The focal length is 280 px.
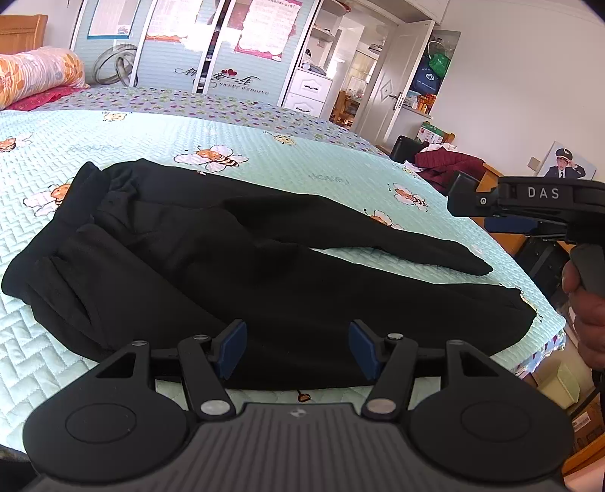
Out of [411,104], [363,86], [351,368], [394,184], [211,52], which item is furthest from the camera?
[363,86]

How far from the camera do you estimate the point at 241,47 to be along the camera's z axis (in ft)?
6.08

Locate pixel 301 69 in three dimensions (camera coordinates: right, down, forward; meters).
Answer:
(0.030, -1.665, 2.109)

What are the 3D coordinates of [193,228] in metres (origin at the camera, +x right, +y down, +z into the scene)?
(-0.109, -0.029, 0.278)

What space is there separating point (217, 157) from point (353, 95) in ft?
11.26

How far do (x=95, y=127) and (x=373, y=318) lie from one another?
0.78 metres

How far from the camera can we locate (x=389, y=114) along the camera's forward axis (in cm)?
252.6

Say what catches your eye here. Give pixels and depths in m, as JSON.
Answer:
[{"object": "bee-patterned bedspread", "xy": [113, 140], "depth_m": 0.502}]

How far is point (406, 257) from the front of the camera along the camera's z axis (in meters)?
0.45

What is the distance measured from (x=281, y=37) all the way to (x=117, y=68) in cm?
145.1

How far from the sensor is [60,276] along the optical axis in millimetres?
182

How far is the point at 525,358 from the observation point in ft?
1.10

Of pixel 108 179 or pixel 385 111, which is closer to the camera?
pixel 108 179

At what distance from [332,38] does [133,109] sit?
238.1 cm

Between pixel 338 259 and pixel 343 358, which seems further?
pixel 338 259

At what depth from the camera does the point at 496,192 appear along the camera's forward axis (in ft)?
0.48

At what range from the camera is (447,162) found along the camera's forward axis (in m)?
1.71

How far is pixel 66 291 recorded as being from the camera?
176mm
